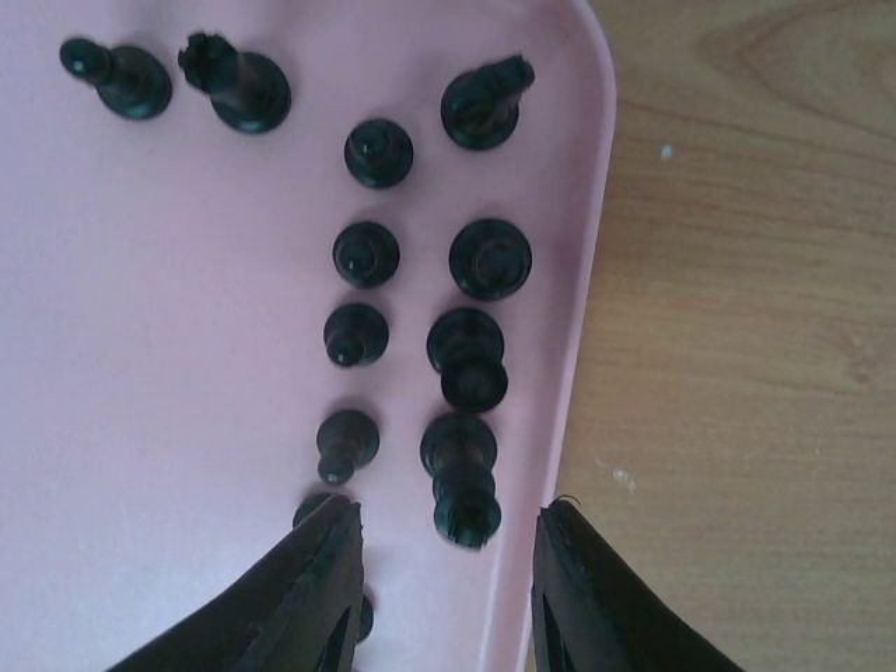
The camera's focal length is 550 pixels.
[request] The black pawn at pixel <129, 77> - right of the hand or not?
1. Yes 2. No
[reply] 2
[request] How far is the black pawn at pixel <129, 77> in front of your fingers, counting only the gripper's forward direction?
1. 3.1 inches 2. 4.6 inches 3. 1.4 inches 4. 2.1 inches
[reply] 4
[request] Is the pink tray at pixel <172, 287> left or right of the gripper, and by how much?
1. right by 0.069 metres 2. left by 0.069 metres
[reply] 2
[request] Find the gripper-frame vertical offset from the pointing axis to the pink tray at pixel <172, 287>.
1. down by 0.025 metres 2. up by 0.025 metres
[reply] 2
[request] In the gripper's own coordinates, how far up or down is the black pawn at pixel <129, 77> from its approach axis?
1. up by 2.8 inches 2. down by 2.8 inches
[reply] 1
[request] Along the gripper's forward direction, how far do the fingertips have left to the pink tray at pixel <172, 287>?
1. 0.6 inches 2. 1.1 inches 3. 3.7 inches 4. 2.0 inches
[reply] 4
